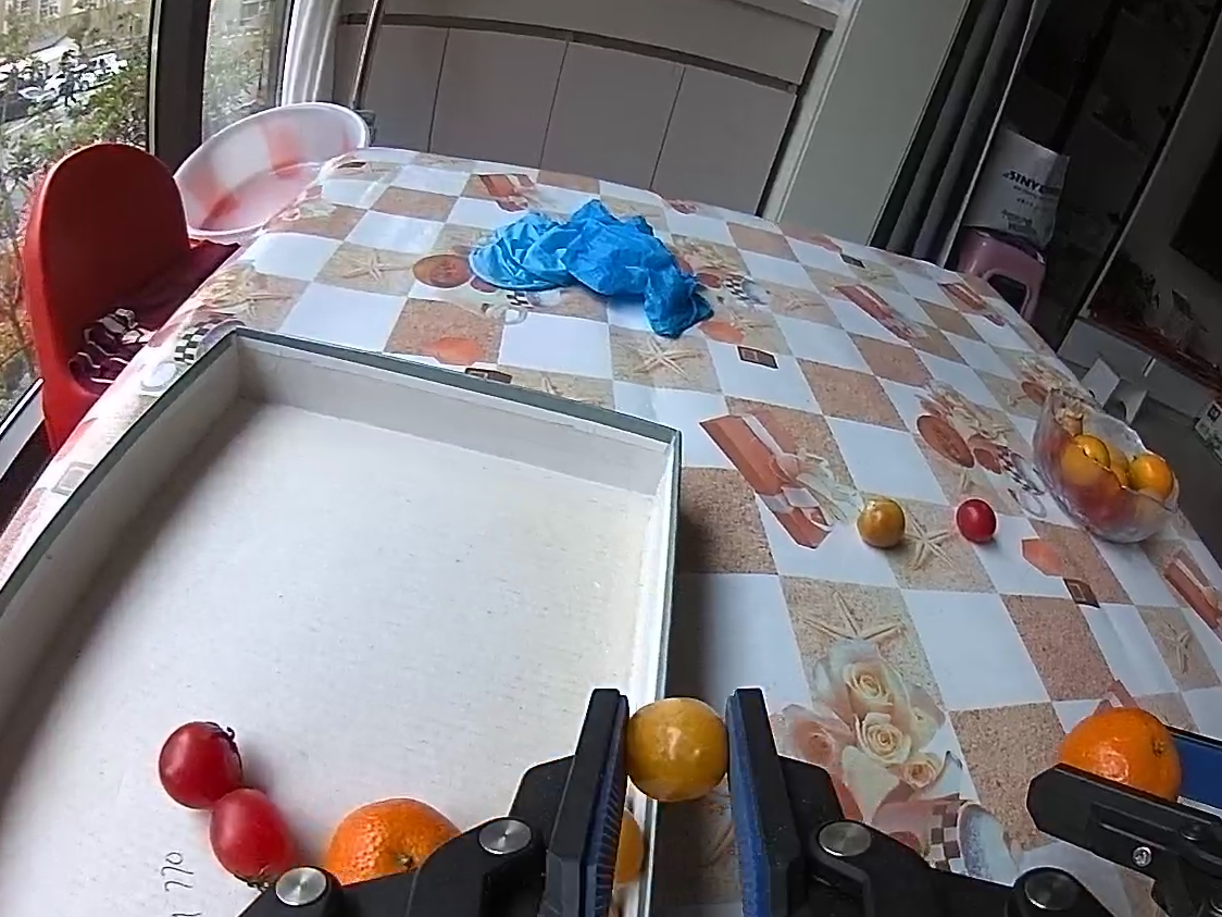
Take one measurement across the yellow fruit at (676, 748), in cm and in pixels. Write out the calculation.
Actual size ~ 1.9 cm
Edge pixels: (676, 697), (676, 801)
Apparent size = 801 - 697 = 104 px
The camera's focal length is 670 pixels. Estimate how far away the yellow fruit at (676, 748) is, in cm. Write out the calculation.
Distance from the camera = focal length * actual size / apparent size = 670 * 1.9 / 104 = 12.2 cm
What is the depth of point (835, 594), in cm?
28.4
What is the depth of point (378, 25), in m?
1.098
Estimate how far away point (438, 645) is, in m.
0.210
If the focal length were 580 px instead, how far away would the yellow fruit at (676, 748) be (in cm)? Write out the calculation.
Distance from the camera = focal length * actual size / apparent size = 580 * 1.9 / 104 = 10.6 cm
